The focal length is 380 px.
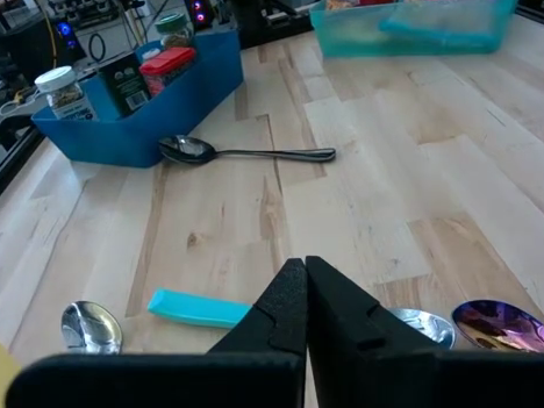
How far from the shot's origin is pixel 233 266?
0.928ft

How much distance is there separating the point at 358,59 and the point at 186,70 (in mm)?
245

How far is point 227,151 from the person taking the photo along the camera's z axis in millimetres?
420

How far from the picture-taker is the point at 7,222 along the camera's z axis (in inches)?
16.48

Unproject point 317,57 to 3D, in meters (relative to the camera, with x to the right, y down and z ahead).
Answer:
(0.071, -0.229, 0.590)

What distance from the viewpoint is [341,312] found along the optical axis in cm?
7.1

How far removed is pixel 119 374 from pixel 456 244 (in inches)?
10.13

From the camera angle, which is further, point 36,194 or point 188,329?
point 36,194

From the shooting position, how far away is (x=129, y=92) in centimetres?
54.2

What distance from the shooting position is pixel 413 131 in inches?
14.66

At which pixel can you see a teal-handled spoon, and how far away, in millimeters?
[197, 307], 251 millimeters

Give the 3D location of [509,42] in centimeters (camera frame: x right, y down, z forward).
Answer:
(29.8, -20.3, 47.4)

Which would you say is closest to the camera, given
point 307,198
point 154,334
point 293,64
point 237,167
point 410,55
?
point 154,334

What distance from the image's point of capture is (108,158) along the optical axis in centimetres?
45.5

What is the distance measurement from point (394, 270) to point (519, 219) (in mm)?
94

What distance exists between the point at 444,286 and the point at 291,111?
0.303 m

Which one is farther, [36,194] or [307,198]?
[36,194]

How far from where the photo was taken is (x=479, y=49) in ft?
1.549
